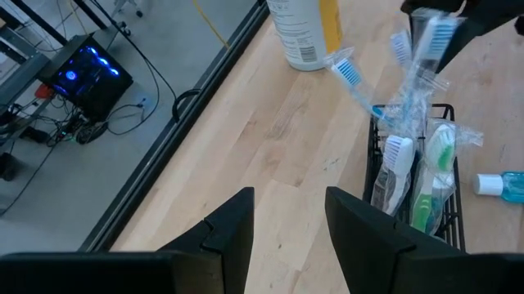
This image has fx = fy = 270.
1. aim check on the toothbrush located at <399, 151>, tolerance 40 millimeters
No.
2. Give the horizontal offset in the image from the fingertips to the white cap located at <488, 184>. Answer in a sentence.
It comes to 226 millimeters right.
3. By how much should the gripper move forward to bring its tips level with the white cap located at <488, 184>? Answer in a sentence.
The white cap located at <488, 184> is 152 millimeters ahead.
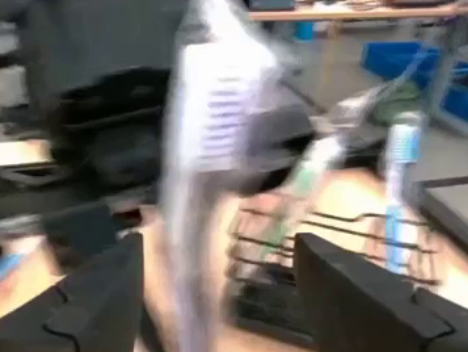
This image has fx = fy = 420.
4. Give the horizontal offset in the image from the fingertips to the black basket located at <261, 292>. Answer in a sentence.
It comes to 67 millimeters right.
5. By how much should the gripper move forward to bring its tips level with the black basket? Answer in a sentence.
The black basket is 233 millimeters ahead.
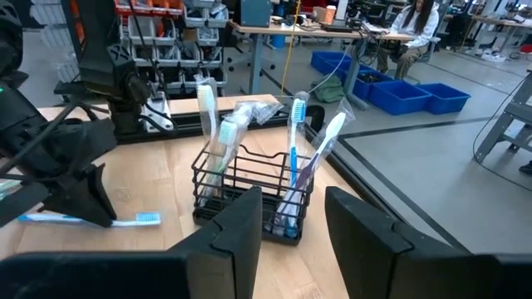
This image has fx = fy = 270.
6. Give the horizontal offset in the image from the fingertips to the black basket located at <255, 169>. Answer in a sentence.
It comes to 32 millimeters left.
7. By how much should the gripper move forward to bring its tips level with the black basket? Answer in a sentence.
The black basket is 358 millimeters ahead.
